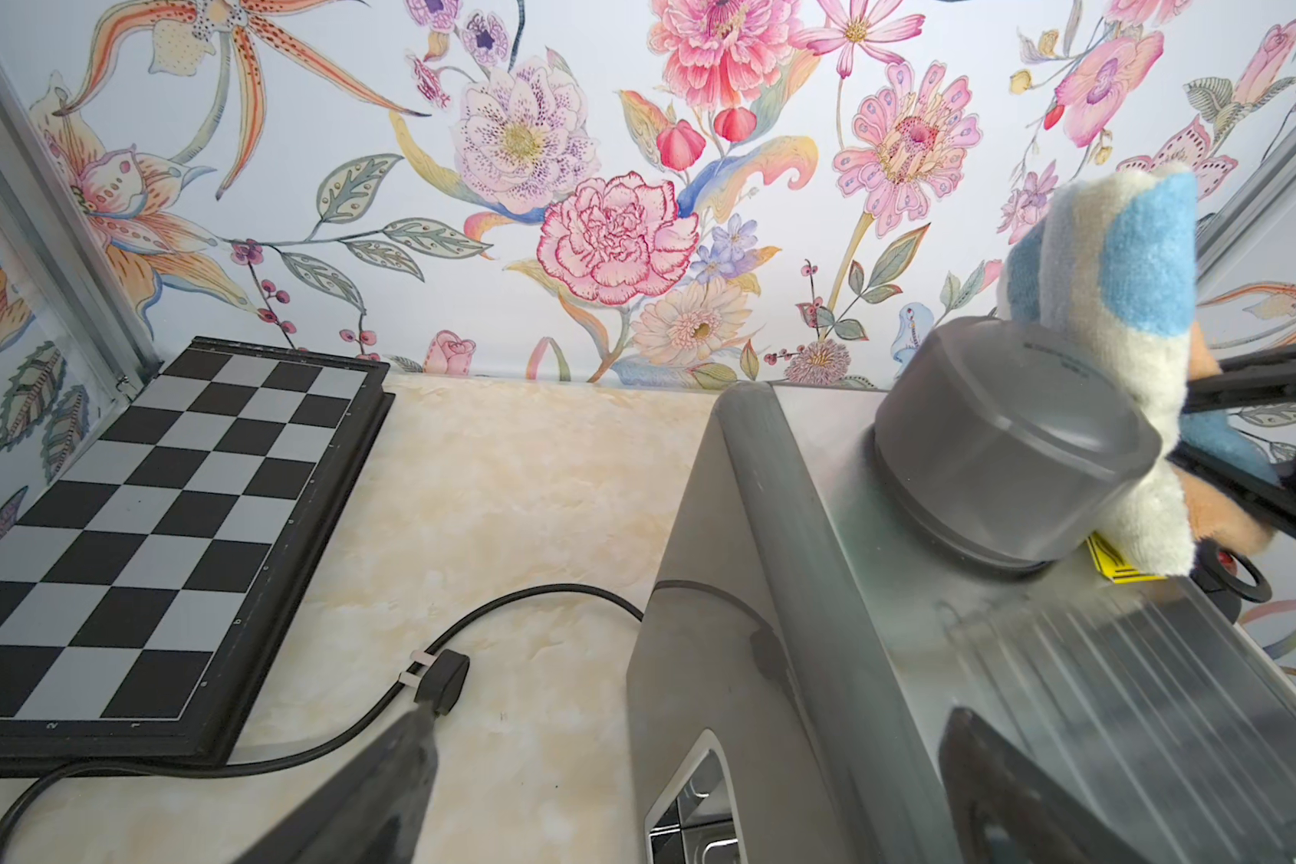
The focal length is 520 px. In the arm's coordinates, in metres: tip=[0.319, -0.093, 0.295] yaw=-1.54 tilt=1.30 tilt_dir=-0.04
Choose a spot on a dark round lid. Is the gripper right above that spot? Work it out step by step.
Dark round lid: at (1005, 445)
Going straight down, the gripper lands: below the image
Gap right in the image ≈ 0.083 m
Gap up in the image ≈ 0.069 m
Image right, in the arm's axes = (cos(yaw), sin(yaw)) = (cos(-1.54), sin(-1.54)) = (0.031, -1.000)
Image up, in the arm's axes = (-sin(yaw), cos(yaw)) = (1.000, 0.031)
Move = gap right × image right + gap up × image up = 0.083 × (0.031, -1.000) + 0.069 × (1.000, 0.031) = (0.072, -0.081) m
Goal = tip + move = (0.319, -0.093) + (0.072, -0.081) = (0.391, -0.174) m
Length of the move = √(0.072² + (-0.081)²) = 0.108 m
Lined up (within 0.02 m)? 0.108 ≥ 0.02, so no
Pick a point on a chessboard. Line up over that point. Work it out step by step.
Chessboard: at (162, 526)
Going straight down, the gripper lands: below the image
Gap right in the image ≈ -0.298 m
Gap up in the image ≈ 0.179 m
Image right, in the arm's axes = (cos(yaw), sin(yaw)) = (cos(-1.54), sin(-1.54)) = (0.031, -1.000)
Image up, in the arm's axes = (-sin(yaw), cos(yaw)) = (1.000, 0.031)
Move = gap right × image right + gap up × image up = -0.298 × (0.031, -1.000) + 0.179 × (1.000, 0.031) = (0.170, 0.304) m
Goal = tip + move = (0.319, -0.093) + (0.170, 0.304) = (0.489, 0.211) m
Length of the move = √(0.170² + 0.304²) = 0.348 m
Already lined up (within 0.02 m)? 0.348 ≥ 0.02, so no
